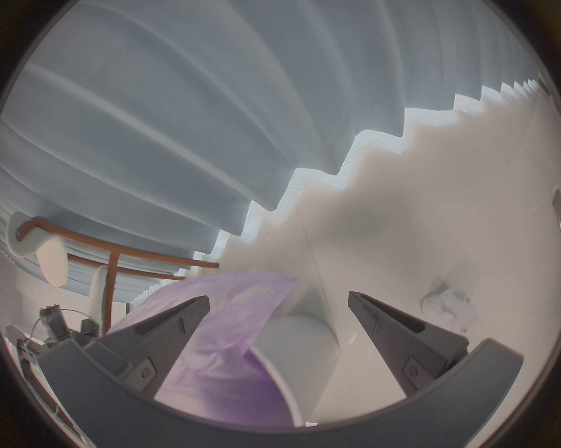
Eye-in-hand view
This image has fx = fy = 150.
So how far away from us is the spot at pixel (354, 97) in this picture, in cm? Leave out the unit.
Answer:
25.0
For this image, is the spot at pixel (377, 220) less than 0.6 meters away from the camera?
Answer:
Yes.
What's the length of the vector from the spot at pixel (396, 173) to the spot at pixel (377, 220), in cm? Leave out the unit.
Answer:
13.6
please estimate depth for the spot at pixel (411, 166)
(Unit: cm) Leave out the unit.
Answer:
28.8
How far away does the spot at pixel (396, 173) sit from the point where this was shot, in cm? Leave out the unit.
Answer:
30.9
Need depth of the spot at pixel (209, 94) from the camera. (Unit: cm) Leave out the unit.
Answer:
20.9
